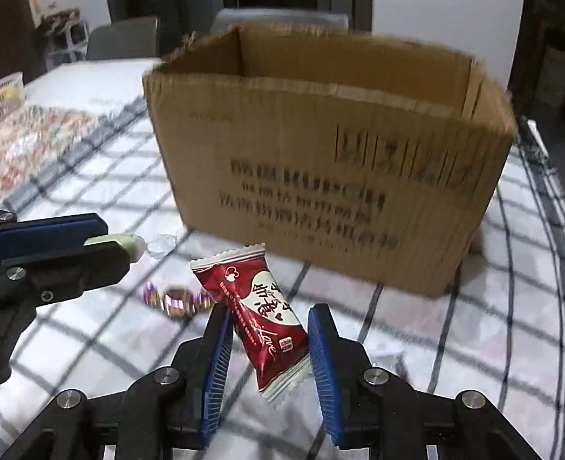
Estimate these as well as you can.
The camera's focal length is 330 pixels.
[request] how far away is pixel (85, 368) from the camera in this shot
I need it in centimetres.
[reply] ~20.3 cm.
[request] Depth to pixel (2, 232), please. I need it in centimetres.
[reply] ~10.0 cm.
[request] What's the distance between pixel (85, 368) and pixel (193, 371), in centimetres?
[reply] ~18.5 cm.
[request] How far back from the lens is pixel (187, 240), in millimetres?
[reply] ~292 mm.
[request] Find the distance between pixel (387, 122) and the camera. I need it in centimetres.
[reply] ~15.4 cm.
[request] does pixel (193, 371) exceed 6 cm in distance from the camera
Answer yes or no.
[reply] Yes.
